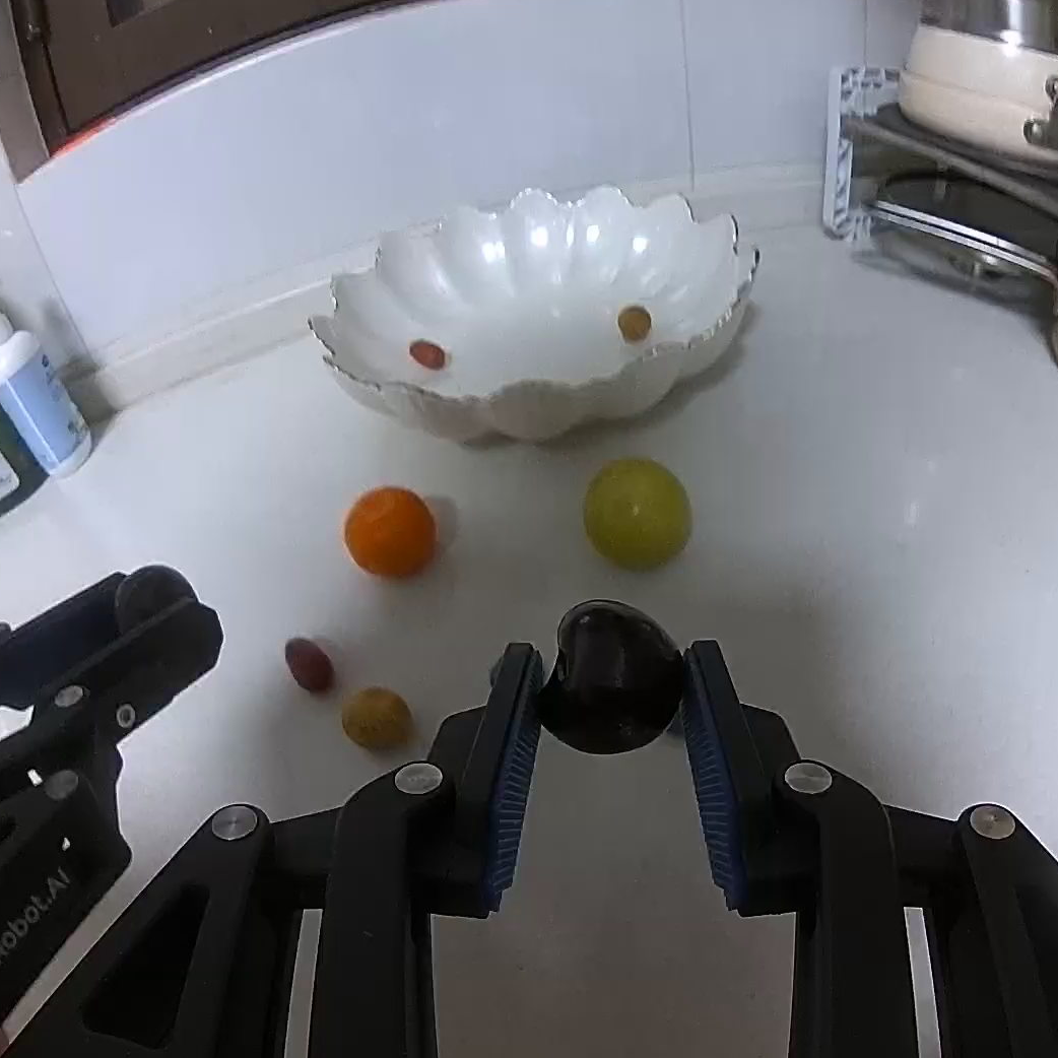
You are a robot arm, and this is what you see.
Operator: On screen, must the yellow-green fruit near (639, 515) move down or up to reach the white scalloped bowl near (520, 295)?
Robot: up
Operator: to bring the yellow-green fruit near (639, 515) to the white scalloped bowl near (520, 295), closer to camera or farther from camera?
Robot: farther
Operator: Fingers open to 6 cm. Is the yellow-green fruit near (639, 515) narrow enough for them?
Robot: yes
